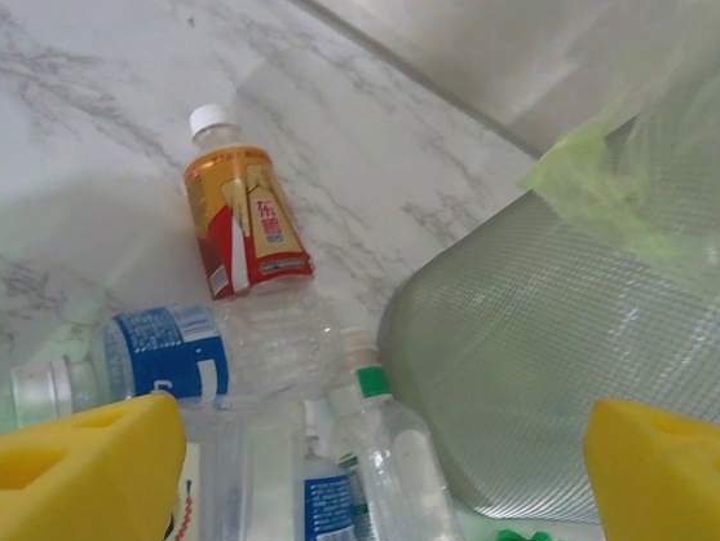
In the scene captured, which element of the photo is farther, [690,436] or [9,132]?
[9,132]

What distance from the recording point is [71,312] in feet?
0.937

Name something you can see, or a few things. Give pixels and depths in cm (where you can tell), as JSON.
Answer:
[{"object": "thin liner", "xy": [614, 177], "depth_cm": 21.8}, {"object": "orange-labelled bottle", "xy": [242, 223], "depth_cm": 29.9}, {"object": "blue-labelled clear bottle", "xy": [162, 352]}, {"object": "counter", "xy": [84, 74], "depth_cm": 34.0}]

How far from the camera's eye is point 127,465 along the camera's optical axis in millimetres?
78

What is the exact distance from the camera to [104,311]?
0.295m

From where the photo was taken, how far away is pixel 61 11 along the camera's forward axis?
1.141ft

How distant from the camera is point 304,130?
42.8 centimetres

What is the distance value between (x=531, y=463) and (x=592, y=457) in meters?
0.208

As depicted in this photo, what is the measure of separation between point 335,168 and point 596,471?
14.50 inches

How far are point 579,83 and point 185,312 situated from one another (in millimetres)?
505

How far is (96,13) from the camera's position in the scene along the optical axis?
36.1 cm

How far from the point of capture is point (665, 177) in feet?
0.633

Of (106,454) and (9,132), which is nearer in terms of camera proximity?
(106,454)

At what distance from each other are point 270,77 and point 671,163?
0.333m

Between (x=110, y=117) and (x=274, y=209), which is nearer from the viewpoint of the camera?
(x=274, y=209)

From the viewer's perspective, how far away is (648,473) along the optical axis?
73mm

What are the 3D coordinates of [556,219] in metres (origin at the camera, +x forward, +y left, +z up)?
(0.253, -0.100, 0.026)

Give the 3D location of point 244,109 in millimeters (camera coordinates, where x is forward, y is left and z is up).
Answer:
(402, 91, 127)
